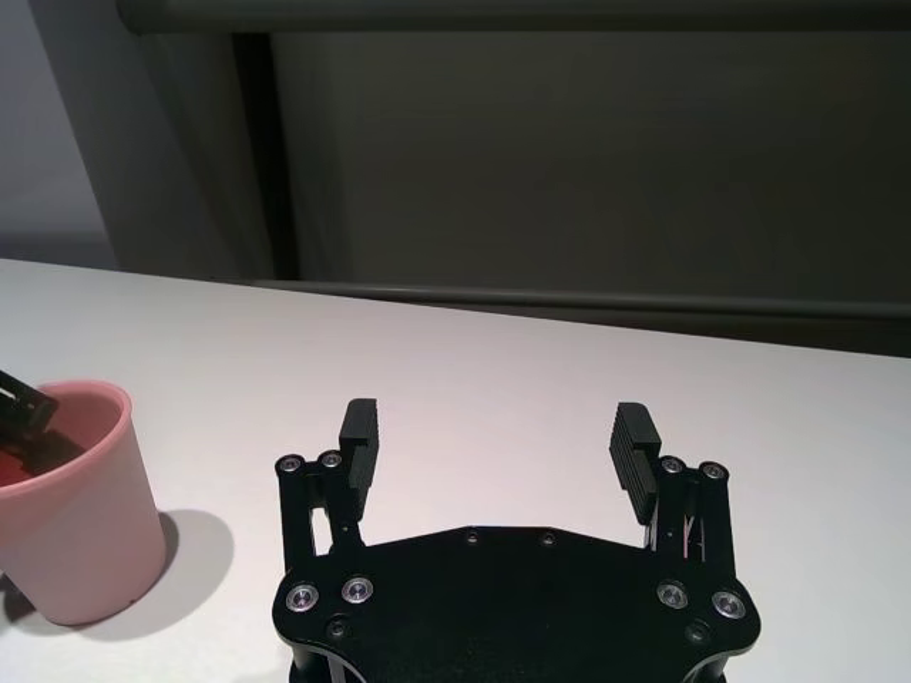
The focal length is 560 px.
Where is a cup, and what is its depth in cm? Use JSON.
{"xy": [80, 527], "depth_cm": 20.9}
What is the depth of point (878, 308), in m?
0.731
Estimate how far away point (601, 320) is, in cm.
84.1
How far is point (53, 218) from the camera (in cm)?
60.1
